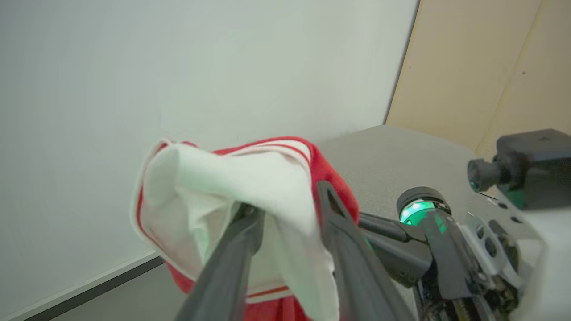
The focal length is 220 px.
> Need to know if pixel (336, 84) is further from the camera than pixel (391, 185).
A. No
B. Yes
B
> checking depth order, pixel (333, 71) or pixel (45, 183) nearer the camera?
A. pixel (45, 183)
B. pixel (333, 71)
A
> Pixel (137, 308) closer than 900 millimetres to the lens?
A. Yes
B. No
A
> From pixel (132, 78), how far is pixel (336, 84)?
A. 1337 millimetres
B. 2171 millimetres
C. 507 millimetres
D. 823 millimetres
D
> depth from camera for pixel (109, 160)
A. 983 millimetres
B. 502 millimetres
B
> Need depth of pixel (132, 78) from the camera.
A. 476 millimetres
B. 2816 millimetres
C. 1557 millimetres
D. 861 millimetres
A
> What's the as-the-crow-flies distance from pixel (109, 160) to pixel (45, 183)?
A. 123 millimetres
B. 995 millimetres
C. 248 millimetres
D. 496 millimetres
A
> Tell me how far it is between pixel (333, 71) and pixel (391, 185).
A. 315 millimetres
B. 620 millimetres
B
